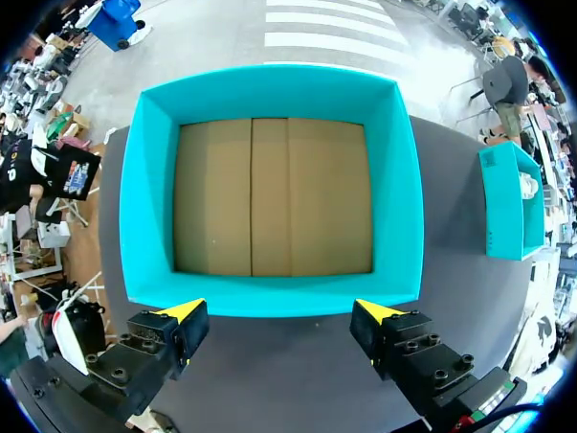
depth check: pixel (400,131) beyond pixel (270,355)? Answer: No
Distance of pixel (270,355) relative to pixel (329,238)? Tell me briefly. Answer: They're about 25.6 cm apart.
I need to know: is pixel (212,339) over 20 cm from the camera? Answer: Yes
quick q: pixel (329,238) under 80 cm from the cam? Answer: Yes
